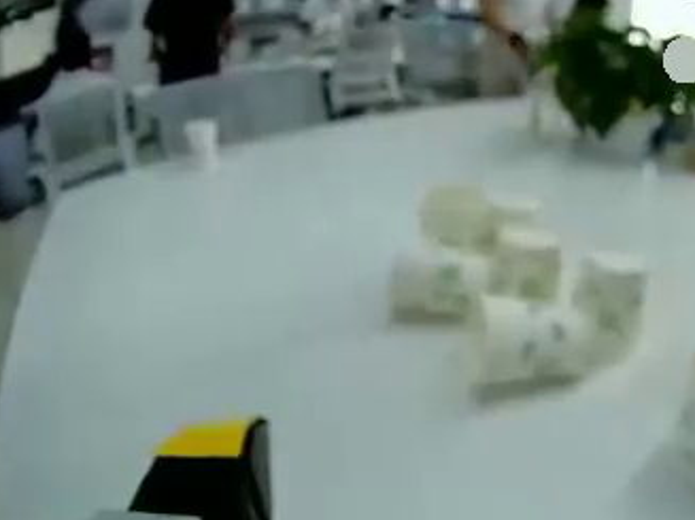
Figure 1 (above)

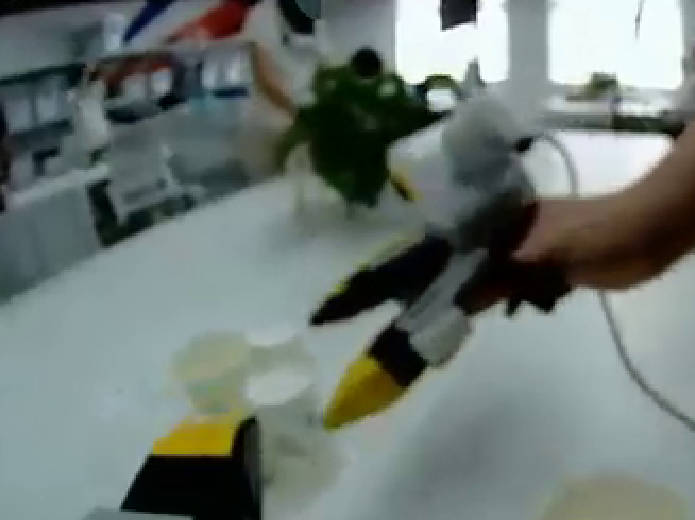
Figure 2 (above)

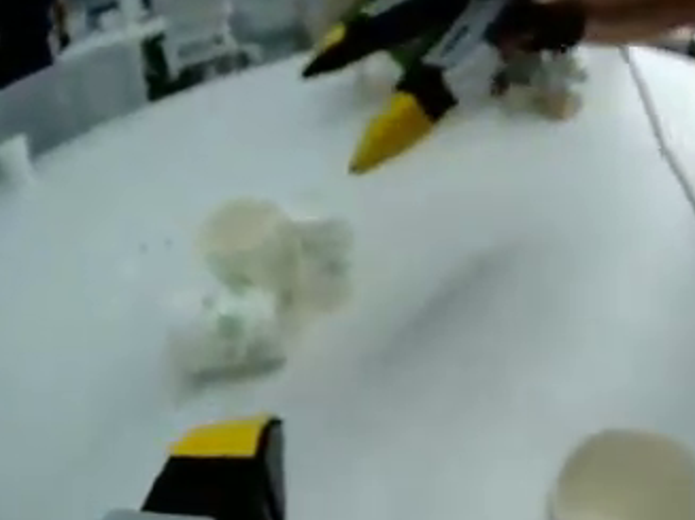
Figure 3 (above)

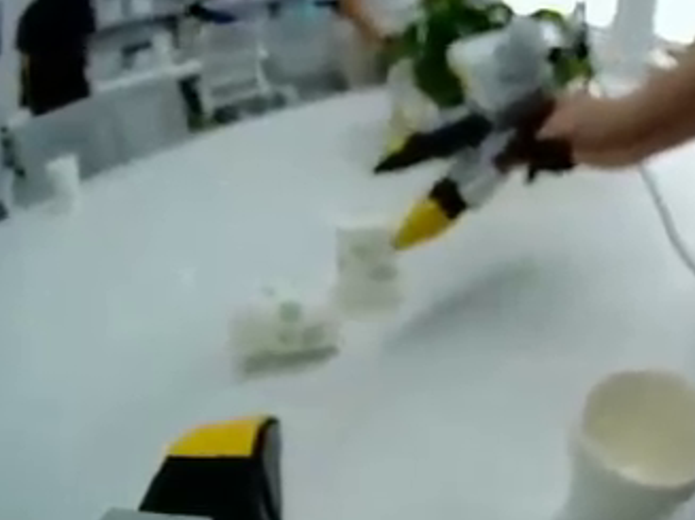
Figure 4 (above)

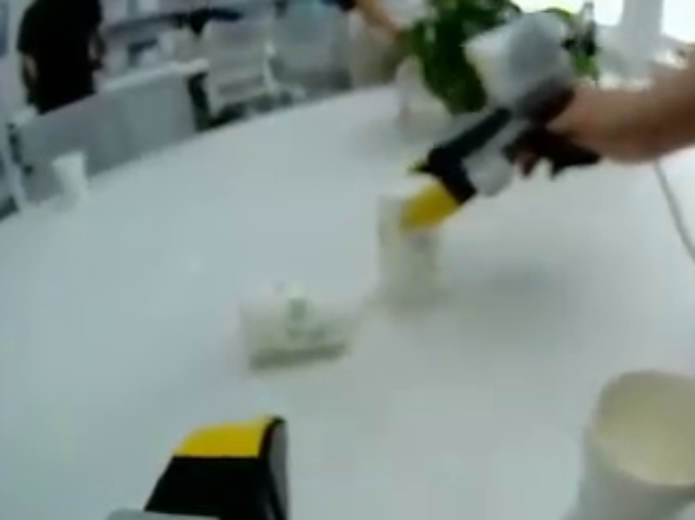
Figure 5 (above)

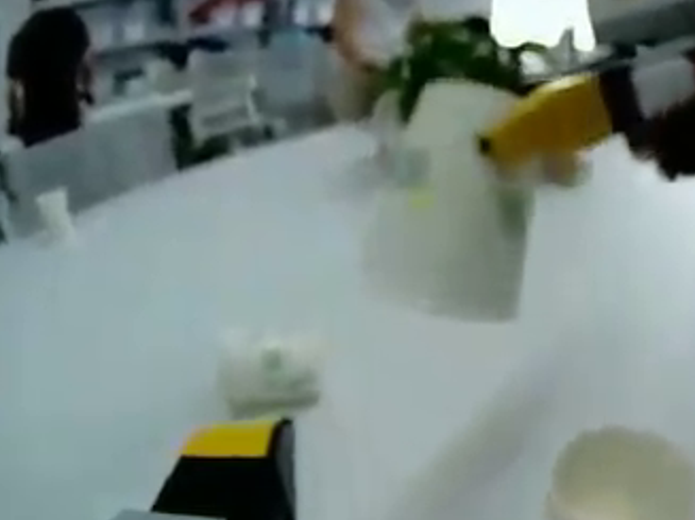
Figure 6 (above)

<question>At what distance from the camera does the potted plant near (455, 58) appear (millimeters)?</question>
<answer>731 millimeters.</answer>
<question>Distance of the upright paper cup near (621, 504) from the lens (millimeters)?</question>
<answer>The depth is 159 millimeters.</answer>
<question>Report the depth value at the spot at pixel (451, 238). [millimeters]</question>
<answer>The spot at pixel (451, 238) sits about 154 millimeters away.</answer>
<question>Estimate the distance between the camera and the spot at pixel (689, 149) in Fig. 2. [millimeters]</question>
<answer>Approximately 192 millimeters.</answer>
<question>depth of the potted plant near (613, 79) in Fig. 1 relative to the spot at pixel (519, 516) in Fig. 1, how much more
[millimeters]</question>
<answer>Approximately 433 millimeters.</answer>
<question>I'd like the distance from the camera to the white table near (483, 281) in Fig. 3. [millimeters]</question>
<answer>Its depth is about 405 millimeters.</answer>
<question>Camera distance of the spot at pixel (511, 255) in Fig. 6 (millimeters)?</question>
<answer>It's about 160 millimeters away.</answer>
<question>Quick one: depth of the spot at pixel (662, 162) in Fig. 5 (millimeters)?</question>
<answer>Somewhere near 685 millimeters.</answer>
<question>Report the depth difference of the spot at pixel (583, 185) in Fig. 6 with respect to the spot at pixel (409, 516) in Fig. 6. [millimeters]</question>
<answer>The spot at pixel (583, 185) in Fig. 6 is farther by 508 millimeters.</answer>
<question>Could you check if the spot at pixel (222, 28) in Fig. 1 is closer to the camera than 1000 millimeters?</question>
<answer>no</answer>
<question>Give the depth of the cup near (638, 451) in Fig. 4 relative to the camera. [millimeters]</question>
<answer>The depth is 162 millimeters.</answer>
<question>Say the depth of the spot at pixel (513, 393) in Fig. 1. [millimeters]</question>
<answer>Roughly 316 millimeters.</answer>
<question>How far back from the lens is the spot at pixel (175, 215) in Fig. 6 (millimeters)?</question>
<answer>Its depth is about 831 millimeters.</answer>
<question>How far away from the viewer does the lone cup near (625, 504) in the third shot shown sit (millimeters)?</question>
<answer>Roughly 148 millimeters from the viewpoint.</answer>
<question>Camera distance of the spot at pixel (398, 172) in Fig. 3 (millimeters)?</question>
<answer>That's 590 millimeters.</answer>
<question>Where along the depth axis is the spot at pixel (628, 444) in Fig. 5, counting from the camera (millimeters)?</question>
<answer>163 millimeters from the camera.</answer>
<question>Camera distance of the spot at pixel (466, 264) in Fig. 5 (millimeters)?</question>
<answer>Roughly 482 millimeters from the viewpoint.</answer>
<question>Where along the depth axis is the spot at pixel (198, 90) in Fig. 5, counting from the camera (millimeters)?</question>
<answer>Close to 2634 millimeters.</answer>
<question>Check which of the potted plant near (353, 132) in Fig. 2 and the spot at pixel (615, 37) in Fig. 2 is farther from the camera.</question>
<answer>The spot at pixel (615, 37) in Fig. 2 is further.</answer>
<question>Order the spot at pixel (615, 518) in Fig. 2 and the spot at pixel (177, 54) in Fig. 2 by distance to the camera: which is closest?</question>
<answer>The closer one is the spot at pixel (615, 518) in Fig. 2.</answer>
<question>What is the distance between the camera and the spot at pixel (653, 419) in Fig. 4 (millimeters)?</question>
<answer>Around 170 millimeters.</answer>
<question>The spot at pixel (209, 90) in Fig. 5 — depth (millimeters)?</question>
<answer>Estimated at 2637 millimeters.</answer>
